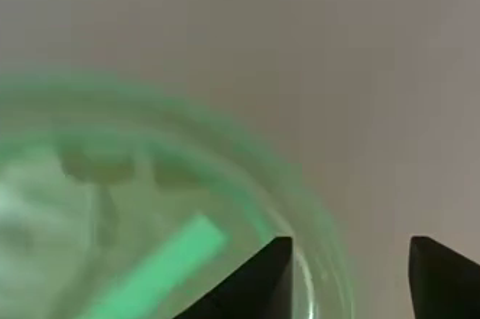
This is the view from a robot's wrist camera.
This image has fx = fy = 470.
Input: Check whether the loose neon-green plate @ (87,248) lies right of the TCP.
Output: no
